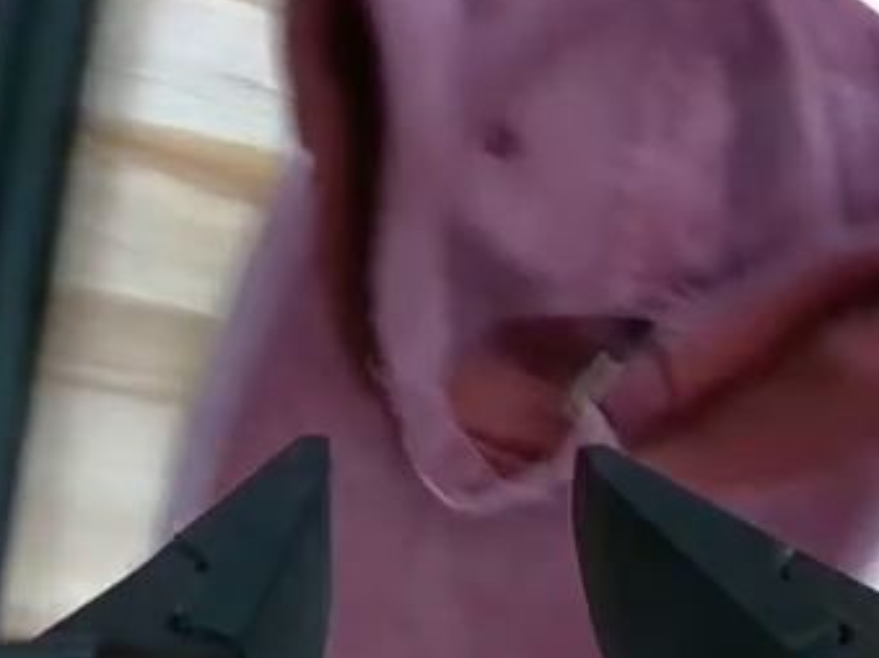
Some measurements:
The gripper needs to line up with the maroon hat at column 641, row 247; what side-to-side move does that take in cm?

Right: 6.0 centimetres.

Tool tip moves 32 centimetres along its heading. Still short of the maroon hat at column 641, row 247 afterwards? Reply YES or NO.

NO.

